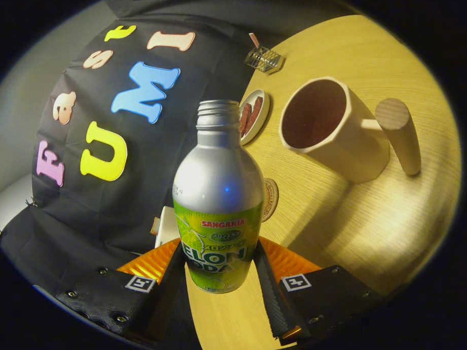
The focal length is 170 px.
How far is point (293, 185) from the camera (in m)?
0.267
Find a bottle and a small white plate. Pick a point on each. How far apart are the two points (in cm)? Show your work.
Bottle: at (218, 188), depth ≈ 8.5 cm
Small white plate: at (260, 123), depth ≈ 42.1 cm
Difference across the image ≈ 19.7 cm
Depth difference = 42.1 − 8.5 = 33.6 cm
Total distance = √(difference across the image² + depth difference²) = √(19.7² + 33.6²) = 38.9 cm
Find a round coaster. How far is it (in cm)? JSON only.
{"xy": [271, 198], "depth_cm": 30.4}
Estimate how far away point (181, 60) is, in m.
0.632
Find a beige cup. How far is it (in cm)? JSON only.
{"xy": [337, 132], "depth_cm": 8.6}
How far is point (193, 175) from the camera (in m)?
0.089
